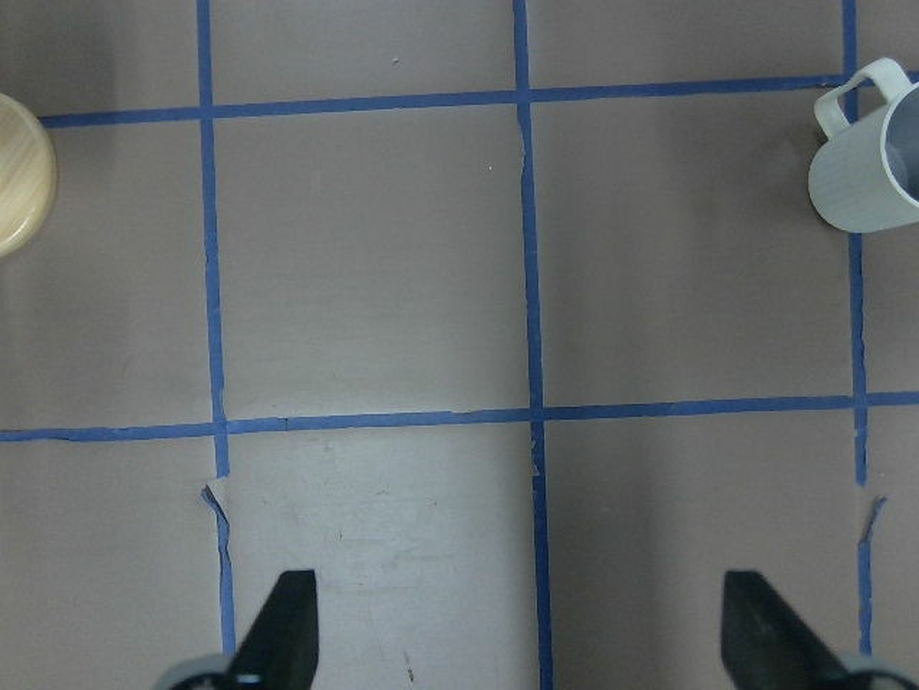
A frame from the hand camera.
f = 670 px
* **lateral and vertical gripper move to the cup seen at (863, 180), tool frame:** right 9.4 in and up 5.2 in
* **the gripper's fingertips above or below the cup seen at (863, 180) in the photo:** below
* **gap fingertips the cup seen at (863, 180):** 15.4 in
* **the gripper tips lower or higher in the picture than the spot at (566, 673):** higher
